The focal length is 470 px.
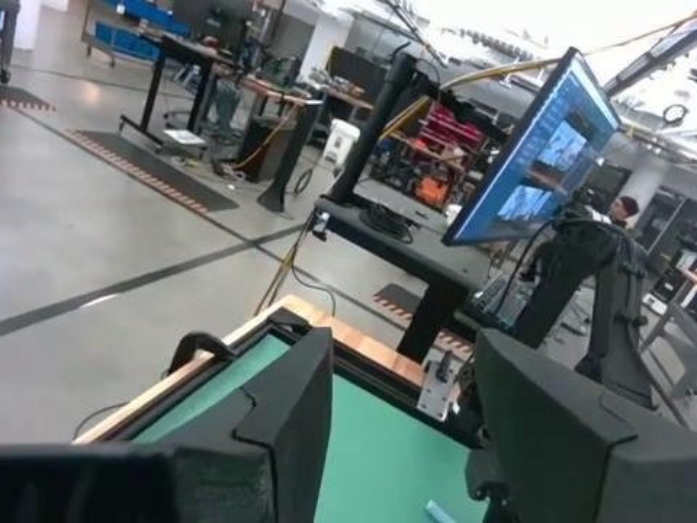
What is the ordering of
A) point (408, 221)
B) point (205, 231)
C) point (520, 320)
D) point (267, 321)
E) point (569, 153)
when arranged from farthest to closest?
point (205, 231) → point (408, 221) → point (569, 153) → point (267, 321) → point (520, 320)

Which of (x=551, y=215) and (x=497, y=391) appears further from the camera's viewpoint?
(x=551, y=215)

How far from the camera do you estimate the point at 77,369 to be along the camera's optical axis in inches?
66.24

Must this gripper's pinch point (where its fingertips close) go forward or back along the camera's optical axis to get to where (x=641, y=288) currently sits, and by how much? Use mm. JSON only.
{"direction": "forward", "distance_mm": 425}

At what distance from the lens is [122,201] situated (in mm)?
3004

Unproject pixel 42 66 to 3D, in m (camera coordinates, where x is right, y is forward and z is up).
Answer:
(-3.033, 4.754, 1.940)

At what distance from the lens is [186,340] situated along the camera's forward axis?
68.2 cm

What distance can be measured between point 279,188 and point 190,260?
1.467 m

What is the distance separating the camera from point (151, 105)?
4152 mm

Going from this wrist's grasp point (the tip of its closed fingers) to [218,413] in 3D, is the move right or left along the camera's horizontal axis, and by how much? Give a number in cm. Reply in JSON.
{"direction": "left", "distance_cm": 3.2}

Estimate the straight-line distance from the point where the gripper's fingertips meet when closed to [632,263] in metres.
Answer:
0.541

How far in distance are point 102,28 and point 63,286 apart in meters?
4.096

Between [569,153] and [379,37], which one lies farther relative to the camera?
[379,37]

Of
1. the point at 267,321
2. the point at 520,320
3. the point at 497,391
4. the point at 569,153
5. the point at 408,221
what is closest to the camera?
the point at 497,391

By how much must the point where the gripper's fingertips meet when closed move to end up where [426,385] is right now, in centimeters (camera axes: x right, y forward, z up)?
(12.5, 72.0, -20.0)

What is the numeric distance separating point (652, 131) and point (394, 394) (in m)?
4.722

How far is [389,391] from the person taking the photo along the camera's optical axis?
0.781 metres

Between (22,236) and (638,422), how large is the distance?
271.1 centimetres

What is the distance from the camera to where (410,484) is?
2.046ft

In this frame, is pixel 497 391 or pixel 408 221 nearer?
pixel 497 391

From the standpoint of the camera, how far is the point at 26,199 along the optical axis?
257.0 cm

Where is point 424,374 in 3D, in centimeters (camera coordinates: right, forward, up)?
(14.6, 89.3, -21.5)

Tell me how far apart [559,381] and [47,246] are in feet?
8.652

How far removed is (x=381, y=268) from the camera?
12.221 ft

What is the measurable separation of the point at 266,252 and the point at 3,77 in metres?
2.899

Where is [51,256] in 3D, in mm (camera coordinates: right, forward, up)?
(-1375, 2213, 23)

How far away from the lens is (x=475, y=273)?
1.145 meters
